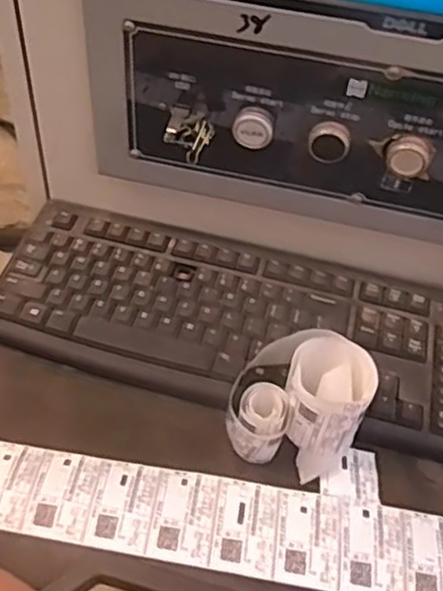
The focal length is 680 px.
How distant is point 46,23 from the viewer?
0.485 meters

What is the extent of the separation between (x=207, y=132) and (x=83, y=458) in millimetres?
250

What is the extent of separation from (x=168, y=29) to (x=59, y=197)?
0.237 m

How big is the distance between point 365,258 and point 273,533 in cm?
26.7

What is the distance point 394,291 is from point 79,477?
0.293 meters

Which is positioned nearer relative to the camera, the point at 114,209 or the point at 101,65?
the point at 101,65

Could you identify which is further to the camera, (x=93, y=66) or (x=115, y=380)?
(x=115, y=380)

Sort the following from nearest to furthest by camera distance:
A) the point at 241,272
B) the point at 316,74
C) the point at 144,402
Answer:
the point at 316,74 < the point at 144,402 < the point at 241,272

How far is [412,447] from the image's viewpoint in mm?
513

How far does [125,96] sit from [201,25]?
8.9cm

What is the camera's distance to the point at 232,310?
562mm

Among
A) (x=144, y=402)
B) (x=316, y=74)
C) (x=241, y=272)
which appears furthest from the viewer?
(x=241, y=272)

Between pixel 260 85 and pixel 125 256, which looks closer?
pixel 260 85

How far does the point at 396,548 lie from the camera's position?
1.554 ft

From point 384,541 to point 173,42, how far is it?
365 millimetres

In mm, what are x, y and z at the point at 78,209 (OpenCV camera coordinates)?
(-134, -81, 622)

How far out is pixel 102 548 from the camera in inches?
18.29

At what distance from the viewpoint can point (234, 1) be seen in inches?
16.55

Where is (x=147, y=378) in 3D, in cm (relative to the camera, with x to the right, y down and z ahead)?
(-5.7, 6.3, 53.1)

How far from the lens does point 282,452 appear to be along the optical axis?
0.512 m

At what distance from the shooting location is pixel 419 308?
1.887 feet

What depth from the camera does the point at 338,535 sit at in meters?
0.477

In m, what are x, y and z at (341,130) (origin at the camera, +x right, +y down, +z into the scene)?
(0.084, -0.115, 0.463)
